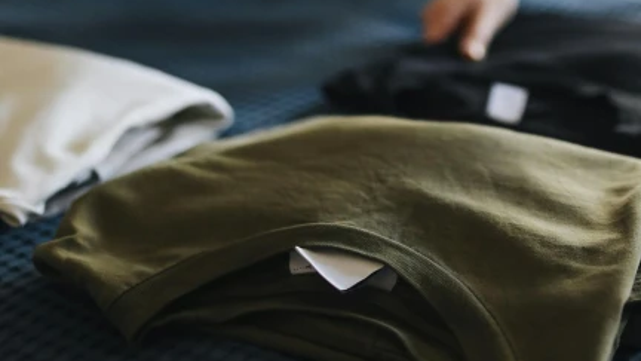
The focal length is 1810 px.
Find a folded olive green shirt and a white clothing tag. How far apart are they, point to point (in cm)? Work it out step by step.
Folded olive green shirt: pixel (426, 216), depth: about 85.9 cm
White clothing tag: pixel (343, 268), depth: about 83.8 cm
Offset in the image plane: about 4.4 cm
Depth offset = 85.9 - 83.8 = 2.1 cm
Straight-line distance = sqrt(offset in the image plane^2 + depth offset^2) = sqrt(4.4^2 + 2.1^2) = 4.9 cm
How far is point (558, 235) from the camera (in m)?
0.84
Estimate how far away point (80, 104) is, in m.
0.97
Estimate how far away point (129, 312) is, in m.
0.84
